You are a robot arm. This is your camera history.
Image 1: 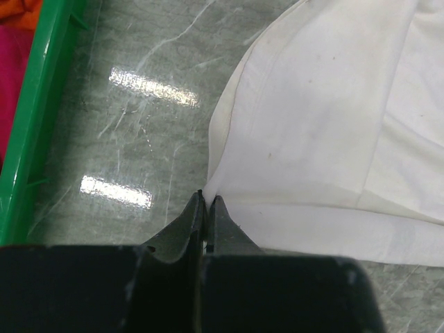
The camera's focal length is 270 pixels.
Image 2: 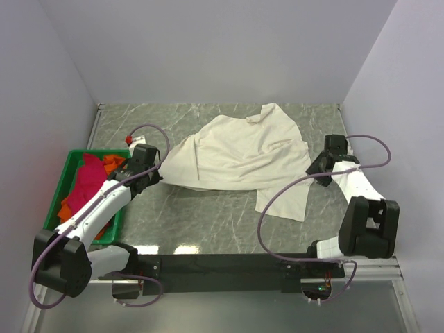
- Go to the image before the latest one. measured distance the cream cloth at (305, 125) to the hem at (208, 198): 14 cm
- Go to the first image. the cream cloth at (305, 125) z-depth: 24 cm
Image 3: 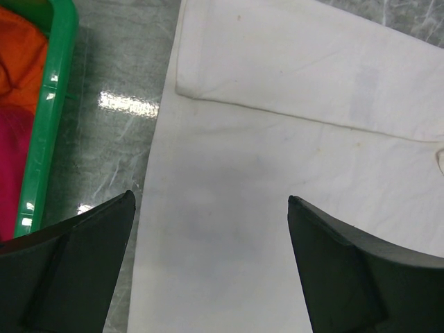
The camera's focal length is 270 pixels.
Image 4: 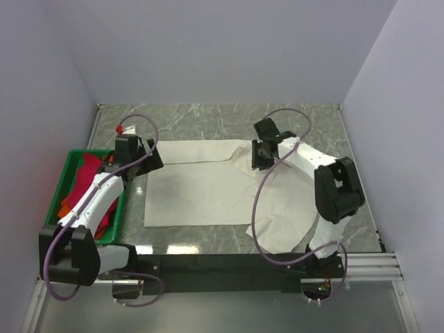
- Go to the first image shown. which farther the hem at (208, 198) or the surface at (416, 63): The surface at (416, 63)
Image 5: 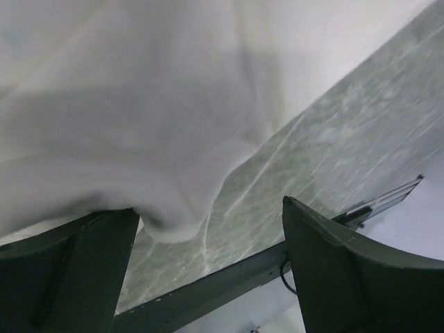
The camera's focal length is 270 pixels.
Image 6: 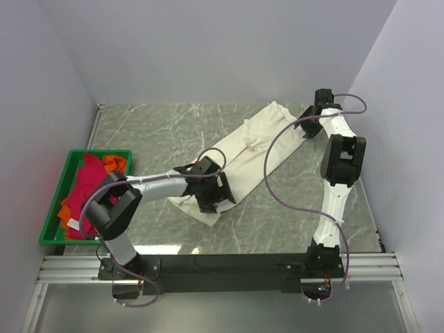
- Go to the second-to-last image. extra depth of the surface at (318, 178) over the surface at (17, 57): 19 cm
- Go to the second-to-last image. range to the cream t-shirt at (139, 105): 12 cm
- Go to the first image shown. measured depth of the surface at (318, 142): 24 cm
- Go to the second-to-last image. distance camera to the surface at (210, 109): 14 cm
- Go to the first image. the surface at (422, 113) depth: 26 cm
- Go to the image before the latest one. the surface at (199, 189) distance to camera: 18 cm
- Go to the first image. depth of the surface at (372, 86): 25 cm
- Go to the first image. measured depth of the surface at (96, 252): 3 cm
